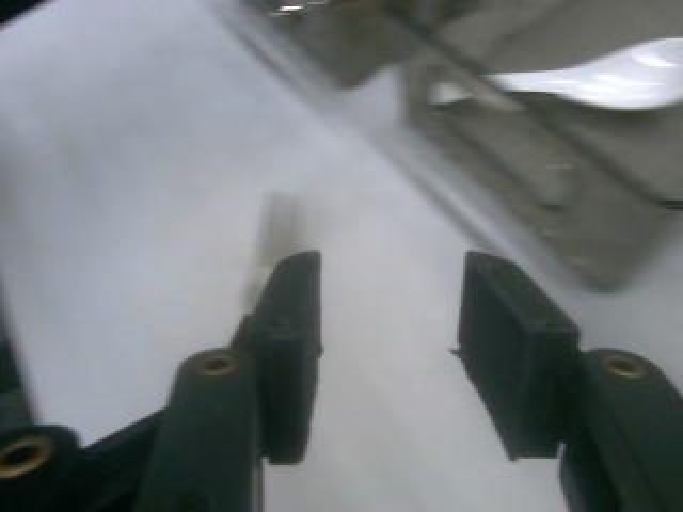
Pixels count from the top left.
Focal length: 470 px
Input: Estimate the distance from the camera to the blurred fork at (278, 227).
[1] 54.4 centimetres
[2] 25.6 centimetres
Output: [2]
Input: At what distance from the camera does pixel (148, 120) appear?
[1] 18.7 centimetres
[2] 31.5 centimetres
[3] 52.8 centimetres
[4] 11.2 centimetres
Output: [2]
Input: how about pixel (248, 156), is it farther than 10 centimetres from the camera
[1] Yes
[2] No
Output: [1]
